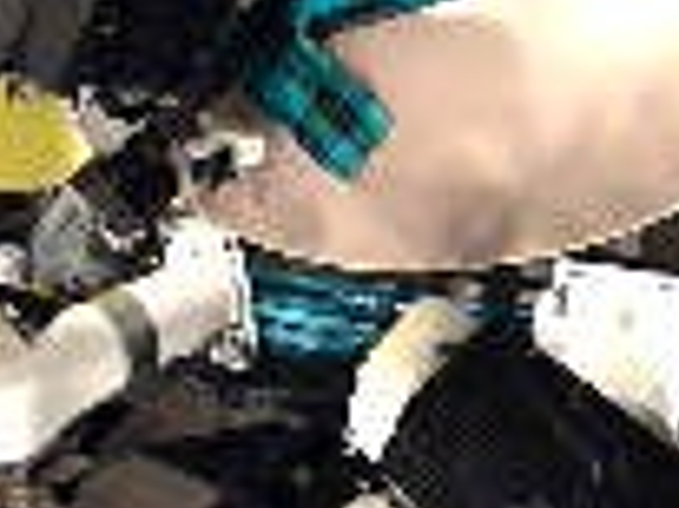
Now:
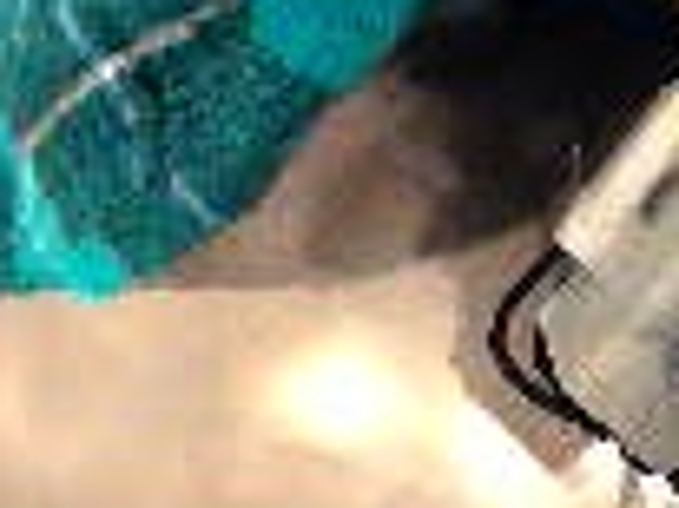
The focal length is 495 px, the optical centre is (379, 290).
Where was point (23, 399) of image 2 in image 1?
[501, 79]
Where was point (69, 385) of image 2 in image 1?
[544, 59]
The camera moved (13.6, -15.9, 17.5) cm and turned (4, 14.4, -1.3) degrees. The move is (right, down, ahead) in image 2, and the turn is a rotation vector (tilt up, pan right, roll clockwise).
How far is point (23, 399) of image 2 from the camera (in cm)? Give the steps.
Same point in image 1: (501, 79)
Lens distortion: too large to triangulate
Depth by eye ≈ 15.8 cm
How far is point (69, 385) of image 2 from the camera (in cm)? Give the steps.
Same point in image 1: (544, 59)
Lens distortion: too large to triangulate
Depth by eye ≈ 14.8 cm
